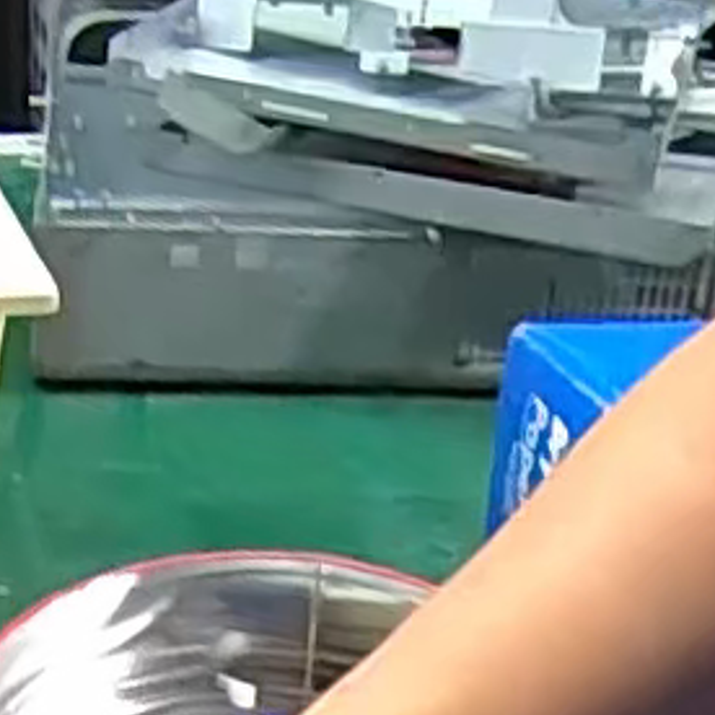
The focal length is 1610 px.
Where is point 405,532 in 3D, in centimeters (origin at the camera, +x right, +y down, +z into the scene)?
(2.4, 9.0, 83.0)

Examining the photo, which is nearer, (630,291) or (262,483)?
(262,483)

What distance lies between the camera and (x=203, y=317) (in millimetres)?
900

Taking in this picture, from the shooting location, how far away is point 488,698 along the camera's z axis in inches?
9.55

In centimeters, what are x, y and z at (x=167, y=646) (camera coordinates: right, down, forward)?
(-8.4, 12.7, 70.1)

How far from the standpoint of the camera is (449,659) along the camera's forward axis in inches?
9.78

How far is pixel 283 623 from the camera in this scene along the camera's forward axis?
2.324 ft

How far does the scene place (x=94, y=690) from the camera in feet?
2.27

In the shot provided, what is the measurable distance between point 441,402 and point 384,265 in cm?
9.7

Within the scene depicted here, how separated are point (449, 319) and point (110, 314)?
0.20 m

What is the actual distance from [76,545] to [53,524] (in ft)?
0.06

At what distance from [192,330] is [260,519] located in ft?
0.47

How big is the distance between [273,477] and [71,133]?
0.35m

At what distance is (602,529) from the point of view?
0.899 ft

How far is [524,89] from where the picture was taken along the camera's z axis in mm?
932

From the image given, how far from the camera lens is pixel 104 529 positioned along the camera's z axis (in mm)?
790

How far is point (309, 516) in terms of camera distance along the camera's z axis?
82.1cm

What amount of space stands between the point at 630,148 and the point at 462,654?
68.7 cm

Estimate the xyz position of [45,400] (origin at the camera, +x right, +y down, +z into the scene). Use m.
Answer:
(-0.176, 0.024, 0.898)
